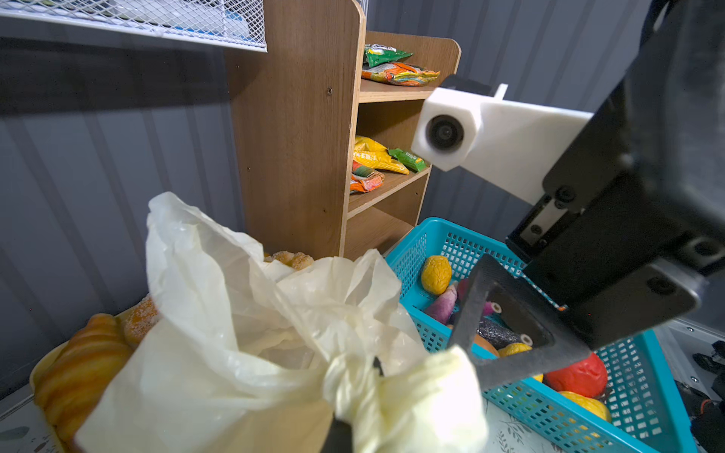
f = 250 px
For the yellow lemon @ column 436, row 272, the width is 5.4 cm.
